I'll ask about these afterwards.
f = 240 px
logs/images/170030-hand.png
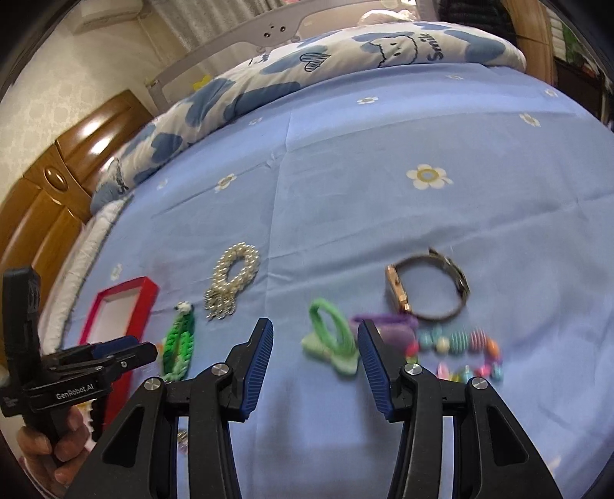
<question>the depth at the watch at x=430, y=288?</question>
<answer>0.164 meters</answer>
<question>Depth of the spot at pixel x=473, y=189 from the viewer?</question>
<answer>0.198 meters</answer>
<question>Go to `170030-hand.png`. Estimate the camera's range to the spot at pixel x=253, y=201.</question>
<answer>0.314 meters</answer>
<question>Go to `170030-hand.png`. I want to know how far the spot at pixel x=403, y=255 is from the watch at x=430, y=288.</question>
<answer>0.038 meters</answer>
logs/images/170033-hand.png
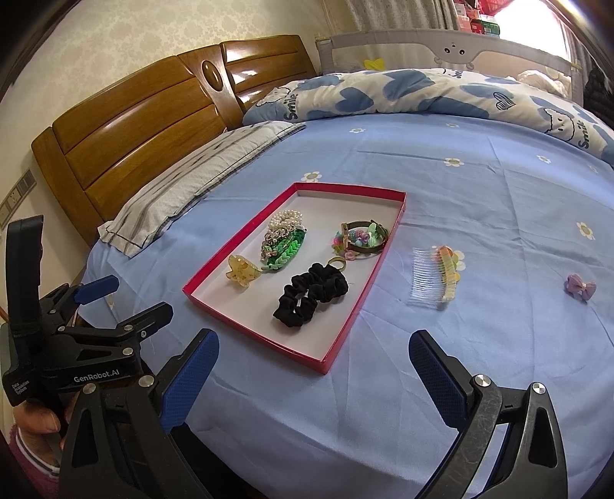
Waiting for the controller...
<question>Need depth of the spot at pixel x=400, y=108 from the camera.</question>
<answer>0.718 meters</answer>
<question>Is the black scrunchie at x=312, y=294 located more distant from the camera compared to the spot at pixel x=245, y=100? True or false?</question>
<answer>False</answer>
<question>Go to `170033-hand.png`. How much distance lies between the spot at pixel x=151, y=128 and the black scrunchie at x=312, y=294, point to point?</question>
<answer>0.990 meters</answer>
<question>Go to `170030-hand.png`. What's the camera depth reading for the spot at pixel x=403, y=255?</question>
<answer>0.187 meters</answer>
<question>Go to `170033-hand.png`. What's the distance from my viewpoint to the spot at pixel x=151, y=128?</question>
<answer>0.685 meters</answer>
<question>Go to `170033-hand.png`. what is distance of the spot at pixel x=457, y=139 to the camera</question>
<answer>0.496 meters</answer>
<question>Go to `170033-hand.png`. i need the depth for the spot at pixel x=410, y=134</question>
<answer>0.563 meters</answer>
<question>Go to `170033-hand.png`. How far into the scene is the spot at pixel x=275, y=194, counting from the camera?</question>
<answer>0.472 meters</answer>
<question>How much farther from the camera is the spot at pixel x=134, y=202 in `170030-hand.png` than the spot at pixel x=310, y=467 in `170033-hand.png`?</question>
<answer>0.498 meters</answer>
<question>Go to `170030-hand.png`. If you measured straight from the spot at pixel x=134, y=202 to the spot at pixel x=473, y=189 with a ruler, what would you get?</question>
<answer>0.914 meters</answer>
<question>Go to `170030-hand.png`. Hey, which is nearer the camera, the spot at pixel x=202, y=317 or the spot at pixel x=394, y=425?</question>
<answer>The spot at pixel x=394, y=425</answer>
